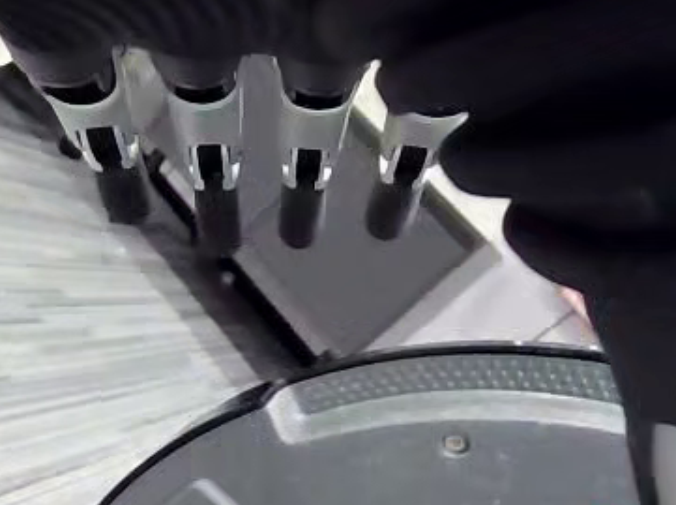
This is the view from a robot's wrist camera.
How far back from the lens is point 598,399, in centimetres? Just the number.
21.3
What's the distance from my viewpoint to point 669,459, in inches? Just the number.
2.9
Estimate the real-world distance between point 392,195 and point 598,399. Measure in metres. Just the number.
0.119
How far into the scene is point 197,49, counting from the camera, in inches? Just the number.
3.3
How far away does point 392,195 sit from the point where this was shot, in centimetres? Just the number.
16.9
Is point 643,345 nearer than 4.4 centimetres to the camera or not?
No.
